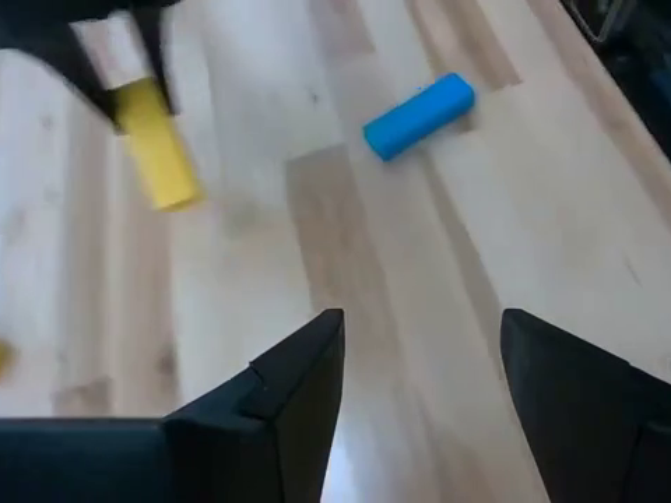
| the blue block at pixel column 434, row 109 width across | 26 millimeters |
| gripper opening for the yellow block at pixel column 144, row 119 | 27 millimeters |
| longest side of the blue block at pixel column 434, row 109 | 77 millimeters |
